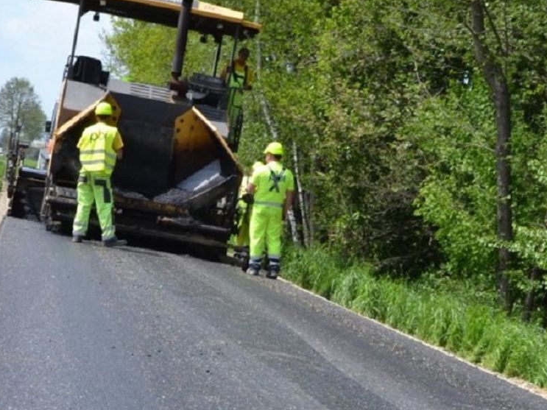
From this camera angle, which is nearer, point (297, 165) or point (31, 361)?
point (31, 361)

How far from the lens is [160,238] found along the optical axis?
570 inches

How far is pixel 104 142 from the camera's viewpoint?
13462 mm

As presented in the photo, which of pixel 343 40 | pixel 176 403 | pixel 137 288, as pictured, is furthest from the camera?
pixel 343 40

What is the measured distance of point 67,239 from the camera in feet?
45.0

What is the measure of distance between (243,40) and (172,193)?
9.20 ft

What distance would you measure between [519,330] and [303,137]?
340 inches

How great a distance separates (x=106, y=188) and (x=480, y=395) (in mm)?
7054

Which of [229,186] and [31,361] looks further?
[229,186]

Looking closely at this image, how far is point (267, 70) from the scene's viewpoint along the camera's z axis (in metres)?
19.6

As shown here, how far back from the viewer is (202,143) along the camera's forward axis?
14.7 metres

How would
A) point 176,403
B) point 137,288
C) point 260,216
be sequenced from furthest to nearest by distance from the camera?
point 260,216, point 137,288, point 176,403

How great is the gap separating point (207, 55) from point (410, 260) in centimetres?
683

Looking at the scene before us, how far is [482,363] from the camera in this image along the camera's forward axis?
31.8 feet

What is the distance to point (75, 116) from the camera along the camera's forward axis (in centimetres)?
1446

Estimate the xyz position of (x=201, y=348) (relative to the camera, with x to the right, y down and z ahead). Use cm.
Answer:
(-46, 91, 739)

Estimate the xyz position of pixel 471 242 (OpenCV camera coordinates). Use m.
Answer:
(2.63, 0.50, 15.35)

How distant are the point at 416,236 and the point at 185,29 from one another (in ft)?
20.7

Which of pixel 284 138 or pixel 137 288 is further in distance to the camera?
pixel 284 138

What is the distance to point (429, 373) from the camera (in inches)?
315

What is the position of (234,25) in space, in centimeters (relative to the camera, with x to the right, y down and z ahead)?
(-52, -241, 1554)

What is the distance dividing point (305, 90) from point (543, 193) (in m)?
4.90

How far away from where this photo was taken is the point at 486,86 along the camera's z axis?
15.8m
